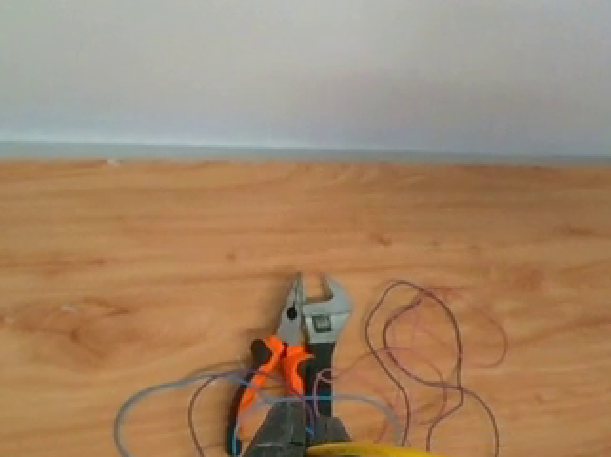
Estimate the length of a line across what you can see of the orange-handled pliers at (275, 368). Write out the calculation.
Actual size: about 4.0 cm
Endpoints: (252, 361), (304, 378)
Size in the image = sqrt((304 - 252)^2 + (378 - 361)^2) = 55 px
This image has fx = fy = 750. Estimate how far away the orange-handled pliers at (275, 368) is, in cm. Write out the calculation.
Distance from the camera = focal length * actual size / size in the image = 750 * 4.0 / 55 = 54.5 cm
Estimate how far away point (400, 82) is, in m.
0.666
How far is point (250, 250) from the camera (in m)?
0.607
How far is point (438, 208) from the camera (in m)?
0.722
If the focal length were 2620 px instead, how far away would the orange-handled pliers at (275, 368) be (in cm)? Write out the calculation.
Distance from the camera = focal length * actual size / size in the image = 2620 * 4.0 / 55 = 190.5 cm
